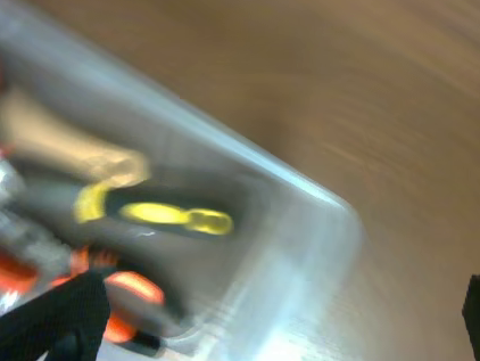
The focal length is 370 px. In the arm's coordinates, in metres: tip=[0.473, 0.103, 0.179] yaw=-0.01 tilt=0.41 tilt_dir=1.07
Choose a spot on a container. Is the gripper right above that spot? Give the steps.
Container: pixel (259, 279)
Spot straight below the gripper: (236, 187)
Gap right in the picture ≈ 0.017 m
Gap up in the picture ≈ -0.073 m
Picture right, in the arm's axes = (cos(yaw), sin(yaw)) = (cos(-0.01), sin(-0.01)) = (1.000, -0.010)
Picture up, in the arm's axes = (-sin(yaw), cos(yaw)) = (0.010, 1.000)
Move = gap right * picture right + gap up * picture up = 0.017 * (1.000, -0.010) + (-0.073) * (0.010, 1.000) = (0.016, -0.073) m
Goal = tip + move = (0.473, 0.103) + (0.016, -0.073) = (0.489, 0.030) m
Distance to move = sqrt(0.016^2 + (-0.073)^2) = 0.075 m
Lined up (within 0.02 m)? 0.075 >= 0.02, so no
